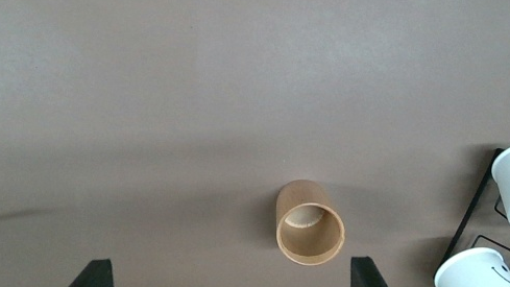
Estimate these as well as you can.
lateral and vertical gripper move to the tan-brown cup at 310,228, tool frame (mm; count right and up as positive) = [87, -151]
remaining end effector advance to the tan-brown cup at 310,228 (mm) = 405
